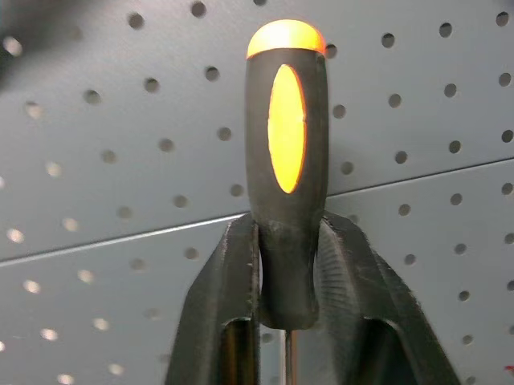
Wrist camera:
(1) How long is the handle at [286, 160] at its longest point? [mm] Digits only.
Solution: 86
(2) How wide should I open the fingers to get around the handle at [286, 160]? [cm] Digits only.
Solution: 2.2
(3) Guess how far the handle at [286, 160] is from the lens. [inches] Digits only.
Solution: 3.2
